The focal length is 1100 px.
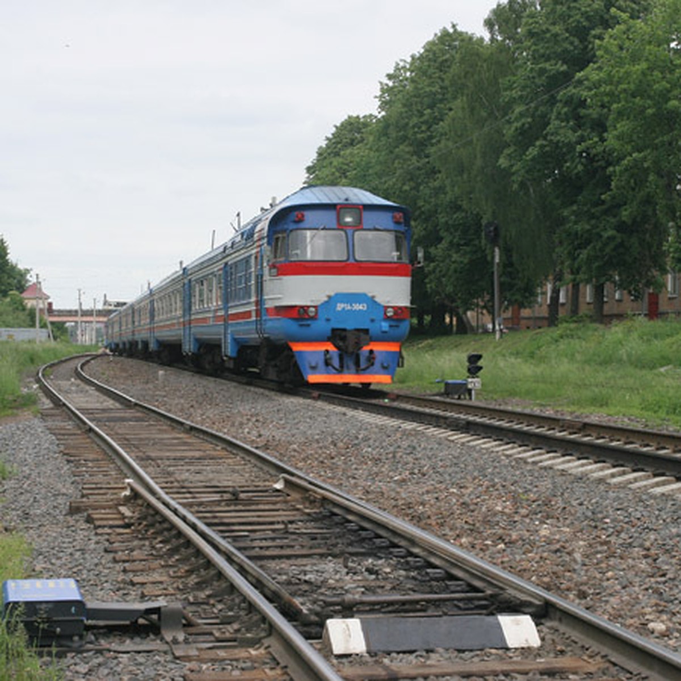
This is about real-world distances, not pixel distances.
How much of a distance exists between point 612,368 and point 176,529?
18443mm

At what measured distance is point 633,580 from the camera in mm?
5992

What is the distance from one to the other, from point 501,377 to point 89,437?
10916mm

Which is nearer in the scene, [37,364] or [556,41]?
[556,41]

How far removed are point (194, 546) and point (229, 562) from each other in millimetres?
399

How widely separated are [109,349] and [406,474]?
67255 millimetres

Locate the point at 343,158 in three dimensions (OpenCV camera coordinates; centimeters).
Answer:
(16, -1134, 6844)

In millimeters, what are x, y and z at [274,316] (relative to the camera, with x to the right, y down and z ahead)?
(-1151, -414, 19281)

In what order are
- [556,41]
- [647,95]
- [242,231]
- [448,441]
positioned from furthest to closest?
1. [556,41]
2. [647,95]
3. [242,231]
4. [448,441]

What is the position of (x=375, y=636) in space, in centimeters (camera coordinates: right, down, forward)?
(15, 130, 483)

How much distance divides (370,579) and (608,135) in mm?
30695

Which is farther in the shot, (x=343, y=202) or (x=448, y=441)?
(x=343, y=202)

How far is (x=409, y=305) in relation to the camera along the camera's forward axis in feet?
66.8

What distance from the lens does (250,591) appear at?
17.7 feet

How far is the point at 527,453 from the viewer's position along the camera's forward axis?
11406mm

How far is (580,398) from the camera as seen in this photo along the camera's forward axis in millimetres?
18312

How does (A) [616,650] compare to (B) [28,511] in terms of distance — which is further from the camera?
(B) [28,511]

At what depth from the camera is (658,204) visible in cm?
3450

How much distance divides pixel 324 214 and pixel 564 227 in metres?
21.3

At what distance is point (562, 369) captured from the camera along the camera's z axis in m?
23.3

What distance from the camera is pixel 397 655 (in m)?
4.71

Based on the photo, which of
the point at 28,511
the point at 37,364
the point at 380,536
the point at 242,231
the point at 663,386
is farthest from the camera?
the point at 37,364

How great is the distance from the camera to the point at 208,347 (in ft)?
98.1
